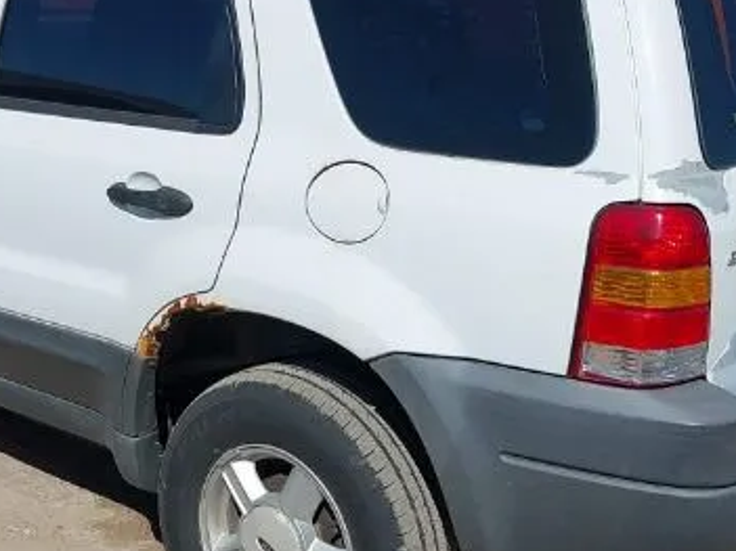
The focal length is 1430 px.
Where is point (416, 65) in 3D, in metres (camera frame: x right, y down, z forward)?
(0.10, -0.44, 3.00)

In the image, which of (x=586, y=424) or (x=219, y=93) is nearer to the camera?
(x=586, y=424)

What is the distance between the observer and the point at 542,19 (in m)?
2.84

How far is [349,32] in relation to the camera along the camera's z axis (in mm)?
3091

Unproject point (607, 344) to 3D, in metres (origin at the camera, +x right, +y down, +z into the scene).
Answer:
(0.46, 0.13, 2.76)

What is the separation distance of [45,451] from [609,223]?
8.51 feet

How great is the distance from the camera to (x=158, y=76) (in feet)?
11.2

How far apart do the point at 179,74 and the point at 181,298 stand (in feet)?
1.77

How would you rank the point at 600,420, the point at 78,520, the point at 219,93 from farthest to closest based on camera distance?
the point at 78,520, the point at 219,93, the point at 600,420

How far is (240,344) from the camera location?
343cm

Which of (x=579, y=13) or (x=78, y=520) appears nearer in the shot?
(x=579, y=13)

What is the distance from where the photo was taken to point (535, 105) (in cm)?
283

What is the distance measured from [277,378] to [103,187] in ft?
2.18

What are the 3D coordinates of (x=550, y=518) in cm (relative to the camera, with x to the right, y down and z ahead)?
(36, 49, 288)

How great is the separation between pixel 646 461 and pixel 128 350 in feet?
4.36

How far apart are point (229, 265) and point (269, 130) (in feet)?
1.03

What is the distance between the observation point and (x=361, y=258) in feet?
9.85

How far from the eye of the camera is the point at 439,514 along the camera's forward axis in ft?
10.1

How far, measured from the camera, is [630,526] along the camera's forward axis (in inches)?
112

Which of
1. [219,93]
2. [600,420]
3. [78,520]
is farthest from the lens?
[78,520]

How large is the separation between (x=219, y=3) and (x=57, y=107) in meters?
0.55

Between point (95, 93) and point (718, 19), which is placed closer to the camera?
point (718, 19)

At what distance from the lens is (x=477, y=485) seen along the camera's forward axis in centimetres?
292
